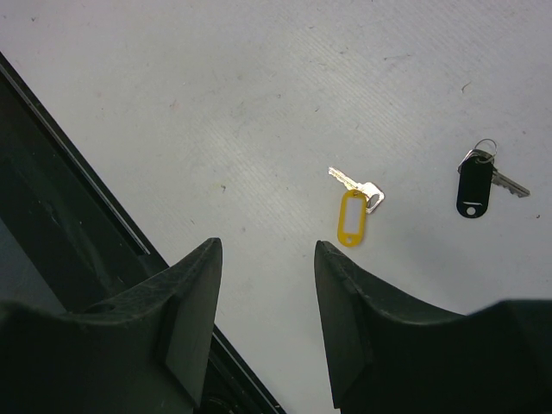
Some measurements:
If you listed the objects in the order a Hebrew reader scans a line, which comes last, the black-tagged key near (x=476, y=172) or the small metal key near (x=368, y=189)? Format: JSON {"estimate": "the small metal key"}
Within the frame, could more equal-width items be lined up side by side to the right of the black-tagged key near (x=476, y=172) than to its left? Format: JSON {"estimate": "no"}
Would packing the small metal key near (x=368, y=189) away shrink the tally of items right of the gripper in the camera's view? Format: JSON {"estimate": "yes"}
